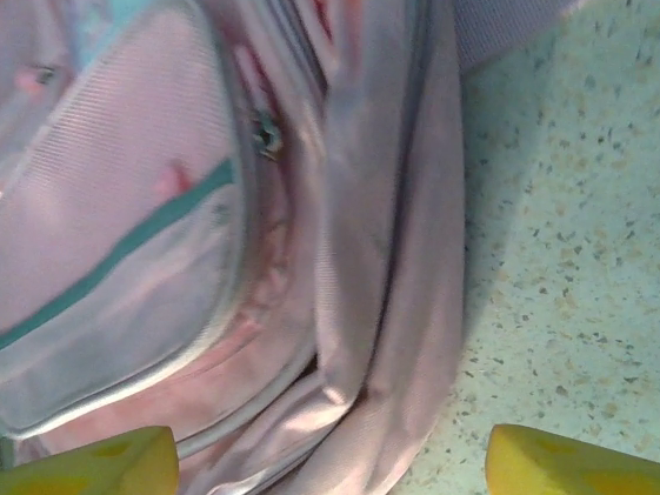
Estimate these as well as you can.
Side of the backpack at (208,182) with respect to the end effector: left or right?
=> left
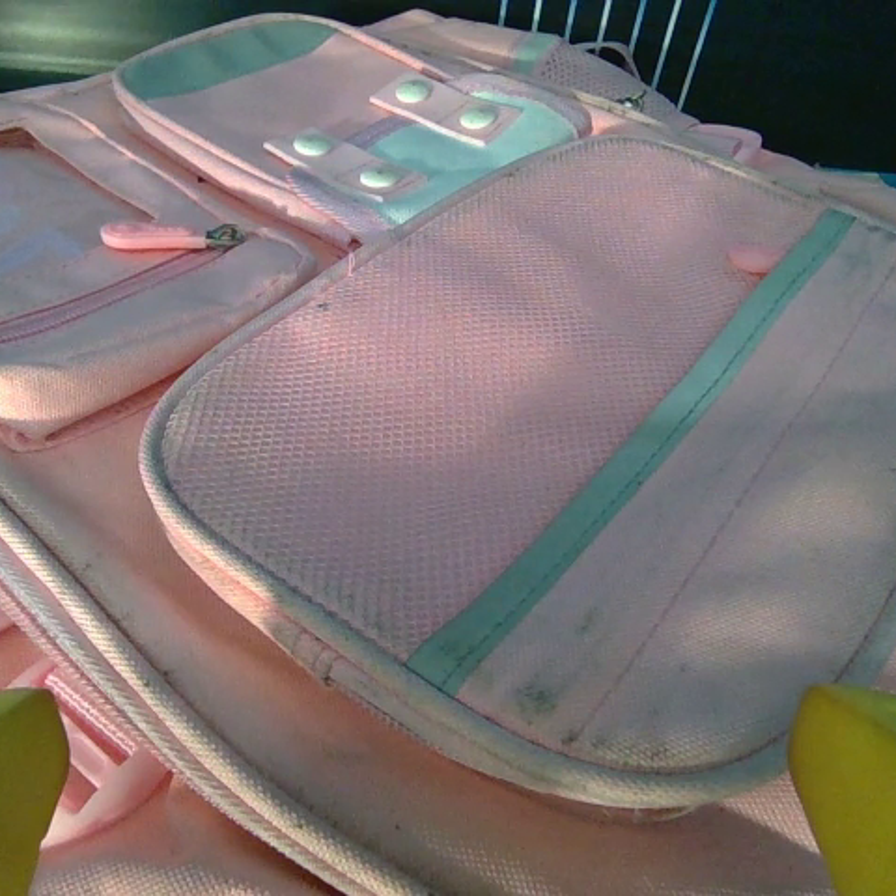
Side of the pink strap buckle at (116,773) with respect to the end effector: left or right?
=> left
